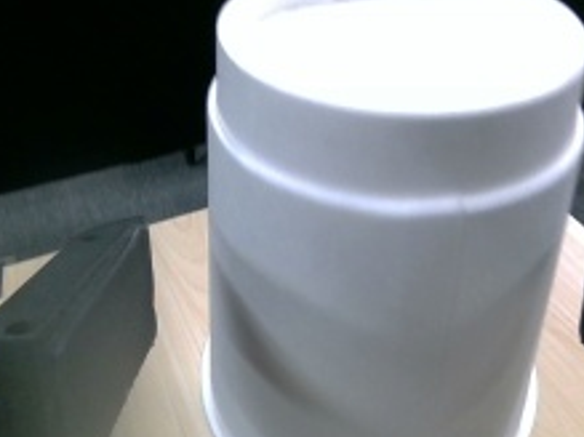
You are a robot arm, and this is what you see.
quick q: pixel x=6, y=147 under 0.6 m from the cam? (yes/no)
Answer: no
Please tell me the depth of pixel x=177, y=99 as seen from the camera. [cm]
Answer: 130.3 cm
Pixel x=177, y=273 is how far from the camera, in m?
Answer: 0.524 m
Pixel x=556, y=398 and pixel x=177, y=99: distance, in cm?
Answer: 107.0 cm
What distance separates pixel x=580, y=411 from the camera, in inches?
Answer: 16.0 in
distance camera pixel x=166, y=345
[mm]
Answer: 466 mm
